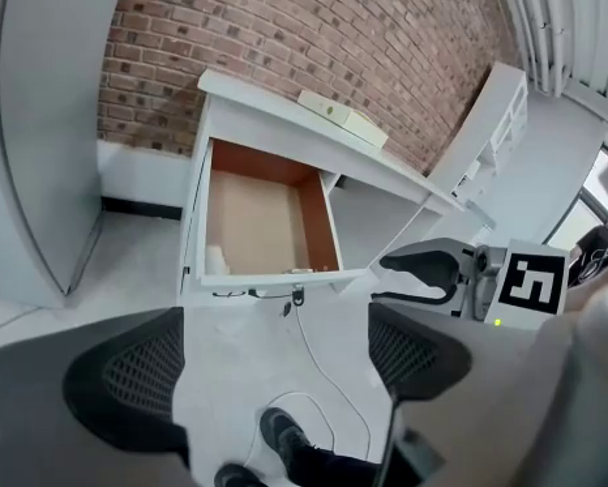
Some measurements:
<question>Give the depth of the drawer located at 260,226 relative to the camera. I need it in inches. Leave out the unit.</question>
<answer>18.2</answer>
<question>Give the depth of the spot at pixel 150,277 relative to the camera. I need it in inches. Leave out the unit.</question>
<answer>26.4</answer>
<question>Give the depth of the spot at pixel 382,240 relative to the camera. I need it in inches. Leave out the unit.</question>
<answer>36.8</answer>
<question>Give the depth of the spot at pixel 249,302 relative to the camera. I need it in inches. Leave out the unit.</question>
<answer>31.4</answer>
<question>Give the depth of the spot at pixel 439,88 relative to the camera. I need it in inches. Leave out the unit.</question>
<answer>38.5</answer>
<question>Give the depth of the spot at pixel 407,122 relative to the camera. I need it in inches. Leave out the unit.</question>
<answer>43.4</answer>
